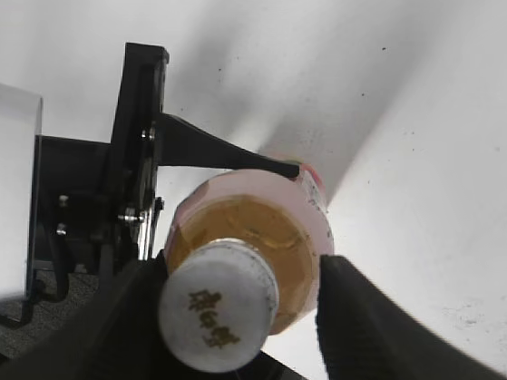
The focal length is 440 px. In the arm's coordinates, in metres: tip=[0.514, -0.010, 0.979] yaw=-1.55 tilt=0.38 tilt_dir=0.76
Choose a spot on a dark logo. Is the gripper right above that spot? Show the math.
Dark logo: at (219, 336)
Going straight down, the gripper lands at: (236, 290)
Gap right in the image ≈ 0.000 m
Gap up in the image ≈ -0.006 m
Image right, in the arm's axes = (cos(yaw), sin(yaw)) = (cos(-1.55), sin(-1.55)) = (0.021, -1.000)
Image up, in the arm's axes = (-sin(yaw), cos(yaw)) = (1.000, 0.021)
Move = gap right · image right + gap up · image up = 0.000 · (0.021, -1.000) + (-0.006) · (1.000, 0.021) = (-0.006, 0.000) m
Target = tip + move = (0.514, -0.010) + (-0.006, 0.000) = (0.508, -0.010) m
Length of the move = √((-0.006)² + 0.000²) = 0.006 m
Lined up (within 0.02 m)? 0.006 < 0.02, so yes
